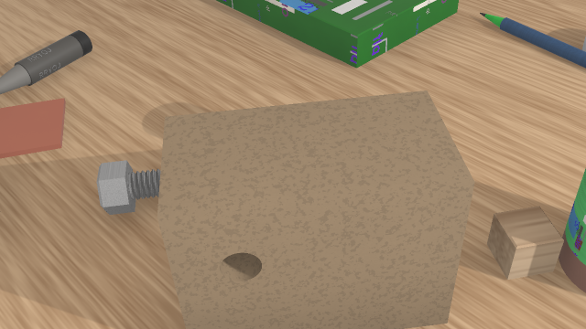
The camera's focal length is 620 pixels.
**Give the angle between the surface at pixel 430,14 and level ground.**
90°

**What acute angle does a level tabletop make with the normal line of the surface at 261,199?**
90°

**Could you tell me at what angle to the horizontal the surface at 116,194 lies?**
60°

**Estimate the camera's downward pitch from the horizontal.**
40°

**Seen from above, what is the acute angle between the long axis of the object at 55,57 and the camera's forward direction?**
37°

